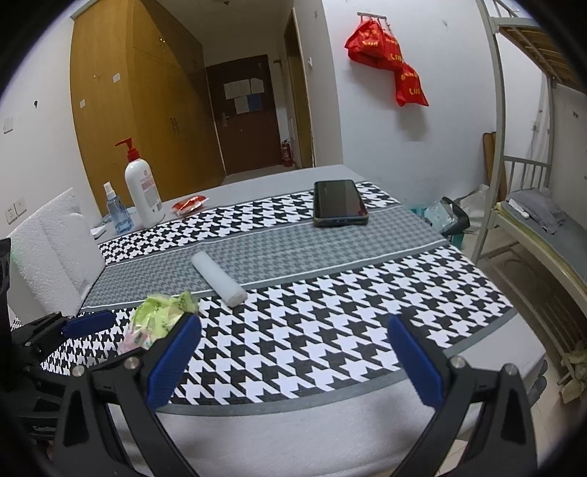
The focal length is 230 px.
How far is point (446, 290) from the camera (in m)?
0.179
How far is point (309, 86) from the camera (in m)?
1.559
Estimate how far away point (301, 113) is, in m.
2.391
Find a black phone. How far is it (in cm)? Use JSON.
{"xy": [339, 206], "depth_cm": 32.5}
